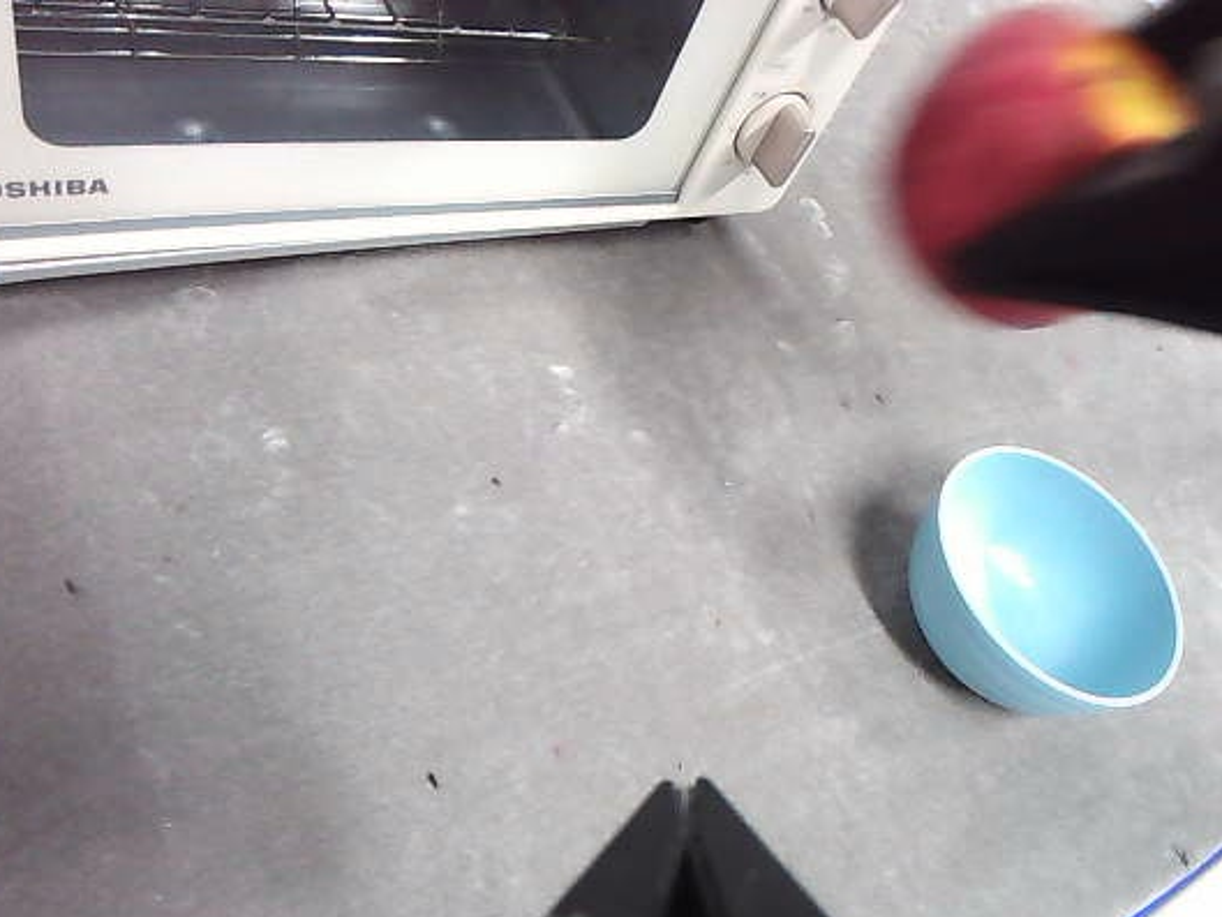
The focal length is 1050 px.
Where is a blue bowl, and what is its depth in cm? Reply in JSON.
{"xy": [1052, 578], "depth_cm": 49.1}
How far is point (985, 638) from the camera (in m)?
0.405
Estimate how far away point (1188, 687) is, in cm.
51.9
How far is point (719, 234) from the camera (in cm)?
55.2
